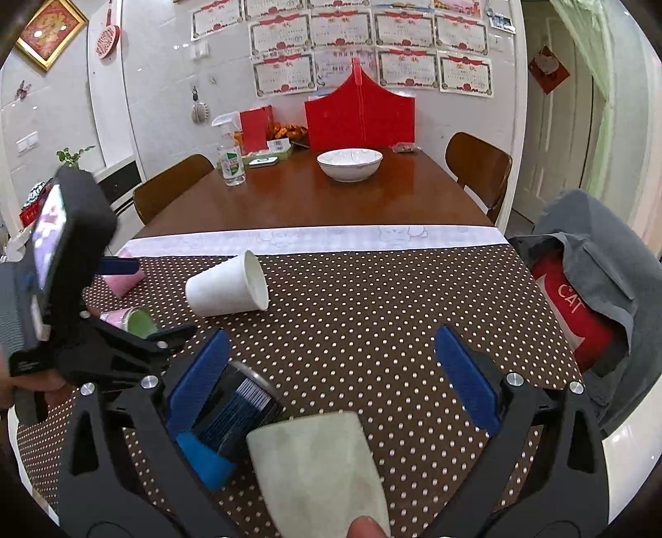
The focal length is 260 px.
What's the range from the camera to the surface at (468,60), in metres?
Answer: About 0.770 metres from the camera.
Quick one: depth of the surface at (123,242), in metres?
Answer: Depth: 1.059 metres.
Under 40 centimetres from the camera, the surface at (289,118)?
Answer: Nope.
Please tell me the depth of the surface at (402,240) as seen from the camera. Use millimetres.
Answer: 391 millimetres from the camera.
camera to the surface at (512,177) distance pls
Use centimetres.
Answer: Roughly 108.7 centimetres.
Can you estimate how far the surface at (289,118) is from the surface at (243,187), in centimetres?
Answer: Looks like 55.6 centimetres.
